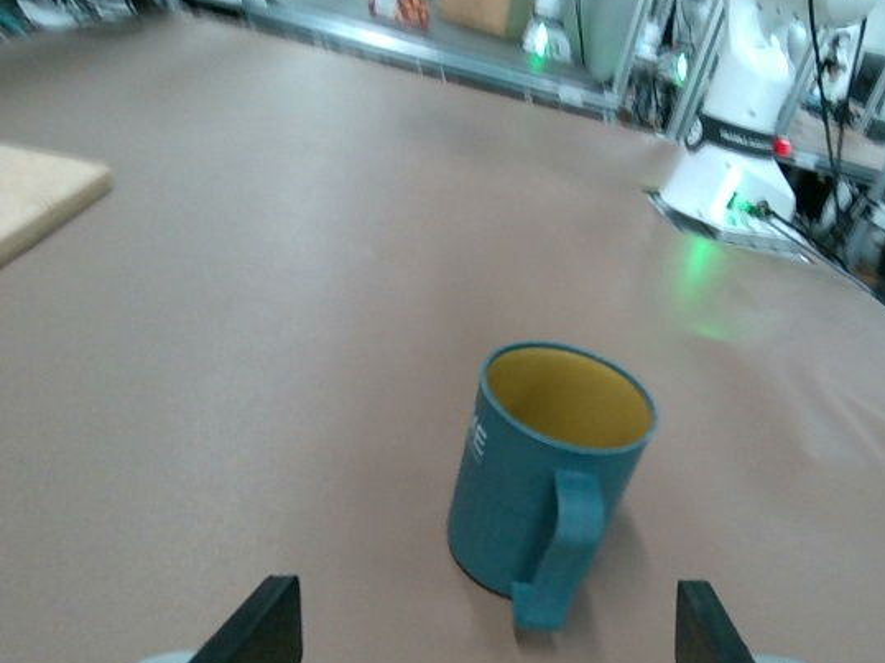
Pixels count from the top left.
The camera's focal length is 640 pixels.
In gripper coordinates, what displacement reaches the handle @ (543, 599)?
Go 15 millimeters to the right, 51 millimeters down and 98 millimeters forward.
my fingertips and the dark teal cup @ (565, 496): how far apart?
Something like 88 millimeters.
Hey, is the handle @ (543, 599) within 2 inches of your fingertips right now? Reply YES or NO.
NO
